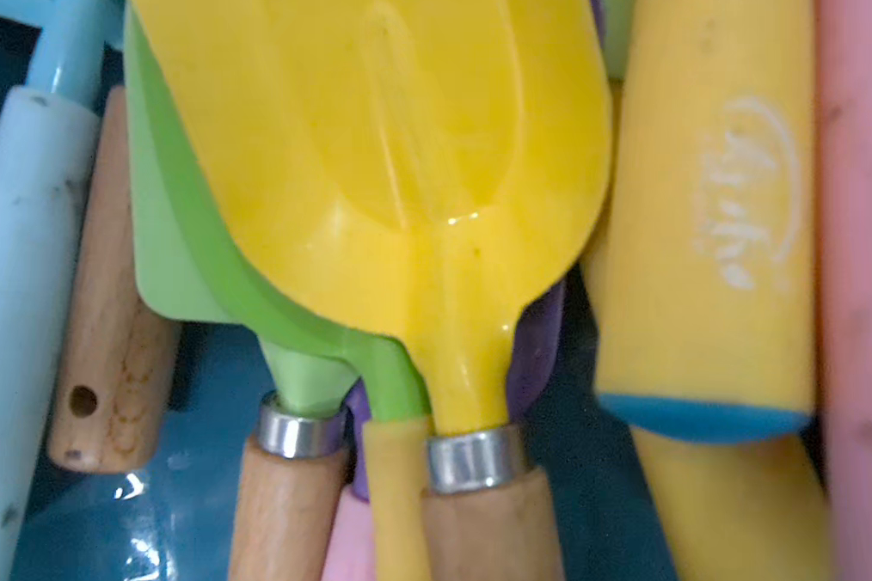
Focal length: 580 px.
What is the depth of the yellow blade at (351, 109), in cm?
9.0
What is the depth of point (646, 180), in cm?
7.2
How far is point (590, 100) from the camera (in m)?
0.086
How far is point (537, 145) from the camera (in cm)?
8.8
